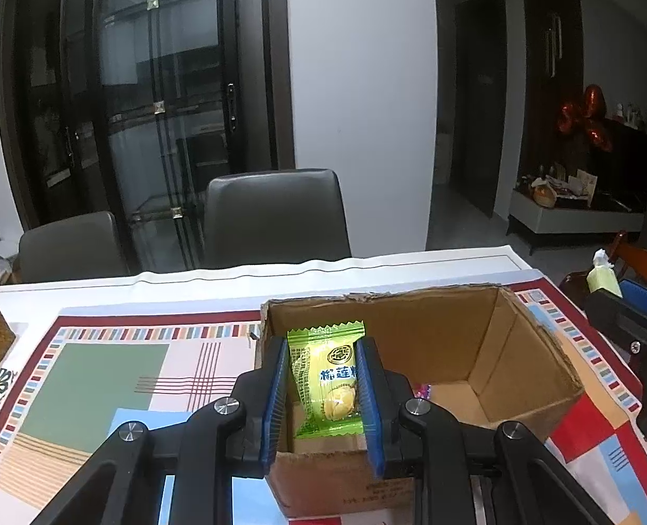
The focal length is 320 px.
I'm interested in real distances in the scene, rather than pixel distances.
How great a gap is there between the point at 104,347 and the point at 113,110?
1250 millimetres

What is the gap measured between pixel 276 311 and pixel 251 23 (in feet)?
4.210

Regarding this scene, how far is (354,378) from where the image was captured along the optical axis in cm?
11.0

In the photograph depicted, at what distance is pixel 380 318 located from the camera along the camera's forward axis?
28.6cm

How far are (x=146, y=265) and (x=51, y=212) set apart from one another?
29.67 inches

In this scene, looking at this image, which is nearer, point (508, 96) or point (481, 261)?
point (481, 261)

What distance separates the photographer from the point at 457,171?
10.399 ft

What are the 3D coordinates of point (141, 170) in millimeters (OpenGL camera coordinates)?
(-847, 433, -1295)

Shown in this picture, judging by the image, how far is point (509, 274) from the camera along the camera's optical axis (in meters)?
0.563

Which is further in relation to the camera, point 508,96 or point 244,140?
point 508,96

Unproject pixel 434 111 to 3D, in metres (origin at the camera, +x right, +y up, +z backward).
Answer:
(0.458, 0.620, -1.172)

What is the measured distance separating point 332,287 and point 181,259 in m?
1.259

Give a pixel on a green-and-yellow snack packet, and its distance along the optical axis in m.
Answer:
(325, 379), 0.110 m

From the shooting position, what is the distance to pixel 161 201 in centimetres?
138.8

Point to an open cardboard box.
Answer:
[525, 411]

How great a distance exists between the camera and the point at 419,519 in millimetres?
46

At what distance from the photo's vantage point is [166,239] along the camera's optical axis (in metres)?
1.497

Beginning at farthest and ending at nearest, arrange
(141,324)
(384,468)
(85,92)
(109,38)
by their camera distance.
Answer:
(85,92), (109,38), (141,324), (384,468)

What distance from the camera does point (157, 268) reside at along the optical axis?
1.579m
